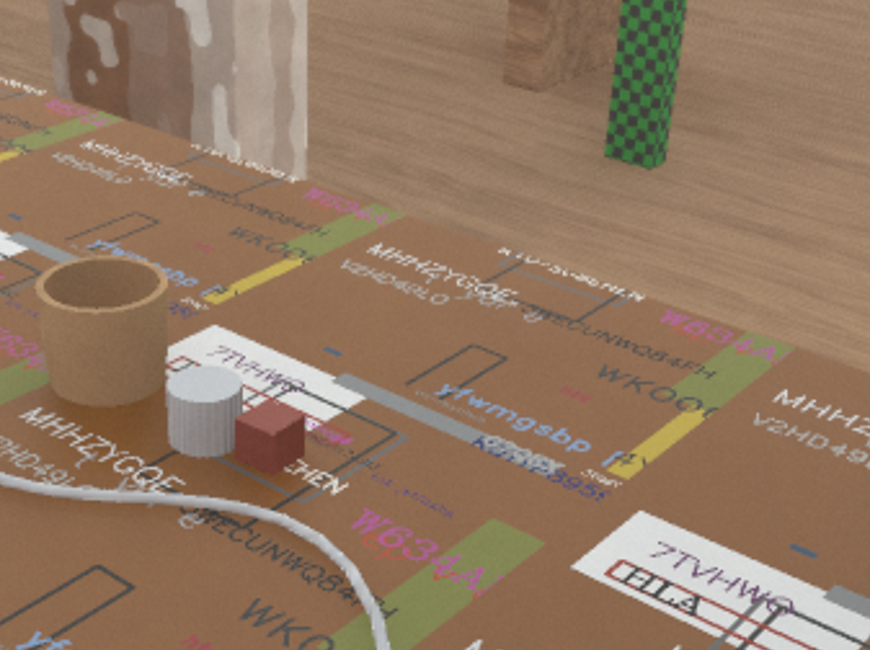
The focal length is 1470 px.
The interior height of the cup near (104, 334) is 4.5 cm.
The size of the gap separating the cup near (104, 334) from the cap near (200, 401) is 2.7 cm.
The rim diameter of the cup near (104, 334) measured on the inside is 5.3 cm.
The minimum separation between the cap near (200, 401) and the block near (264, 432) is 0.6 cm.
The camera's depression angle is 27°.
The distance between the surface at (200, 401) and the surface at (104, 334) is 6.1 cm.
